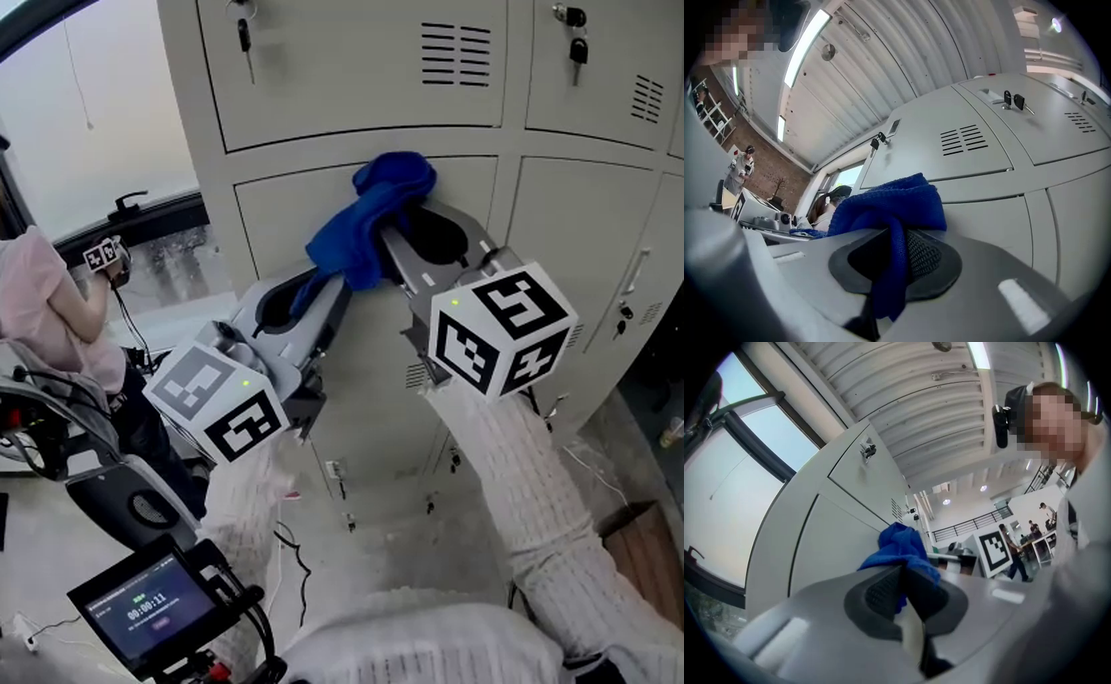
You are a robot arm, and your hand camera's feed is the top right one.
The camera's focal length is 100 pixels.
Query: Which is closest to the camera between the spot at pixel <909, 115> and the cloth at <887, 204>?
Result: cloth at <887, 204>
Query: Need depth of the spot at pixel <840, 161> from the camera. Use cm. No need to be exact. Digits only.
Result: 251
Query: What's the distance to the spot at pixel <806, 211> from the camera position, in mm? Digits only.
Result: 2486
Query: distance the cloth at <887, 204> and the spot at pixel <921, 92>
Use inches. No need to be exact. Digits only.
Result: 62
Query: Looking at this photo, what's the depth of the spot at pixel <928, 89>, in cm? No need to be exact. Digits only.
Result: 110
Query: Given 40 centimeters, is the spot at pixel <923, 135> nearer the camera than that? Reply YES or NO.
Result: YES
